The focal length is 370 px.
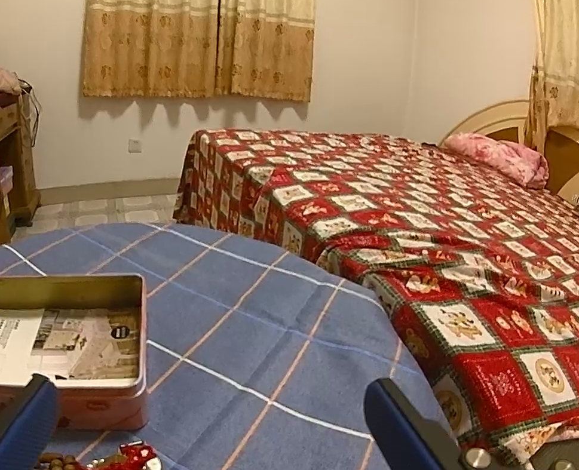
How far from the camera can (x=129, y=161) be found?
2.24 m

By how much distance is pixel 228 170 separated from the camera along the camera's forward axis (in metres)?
1.11

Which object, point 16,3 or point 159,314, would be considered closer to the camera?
point 159,314

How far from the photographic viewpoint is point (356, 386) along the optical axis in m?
0.30

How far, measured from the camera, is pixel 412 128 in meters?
2.95

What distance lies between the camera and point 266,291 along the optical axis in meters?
0.42

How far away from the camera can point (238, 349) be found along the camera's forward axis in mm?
332

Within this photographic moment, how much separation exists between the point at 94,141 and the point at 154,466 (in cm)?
232.9

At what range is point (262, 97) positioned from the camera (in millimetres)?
2458

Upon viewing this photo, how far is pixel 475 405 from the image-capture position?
1.115ft

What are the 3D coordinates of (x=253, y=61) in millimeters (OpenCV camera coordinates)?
(-184, -1152, 2236)

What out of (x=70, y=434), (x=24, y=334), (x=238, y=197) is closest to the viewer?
(x=70, y=434)

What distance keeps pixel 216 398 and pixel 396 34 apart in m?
3.19

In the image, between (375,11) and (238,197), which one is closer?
(238,197)

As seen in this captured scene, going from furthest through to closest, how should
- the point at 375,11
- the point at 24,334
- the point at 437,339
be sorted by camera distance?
the point at 375,11 → the point at 437,339 → the point at 24,334

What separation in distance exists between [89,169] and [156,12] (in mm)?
1126

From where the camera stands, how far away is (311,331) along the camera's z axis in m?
0.37

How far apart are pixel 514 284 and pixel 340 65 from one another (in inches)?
97.72

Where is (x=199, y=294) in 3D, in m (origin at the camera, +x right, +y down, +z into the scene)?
(-0.101, 0.067, 0.402)

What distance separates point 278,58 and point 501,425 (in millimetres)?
2454

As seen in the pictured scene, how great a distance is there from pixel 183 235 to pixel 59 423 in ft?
1.12

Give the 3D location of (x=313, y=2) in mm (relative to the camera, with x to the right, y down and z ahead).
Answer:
(266, -1649, 2234)

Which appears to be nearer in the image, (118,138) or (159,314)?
(159,314)
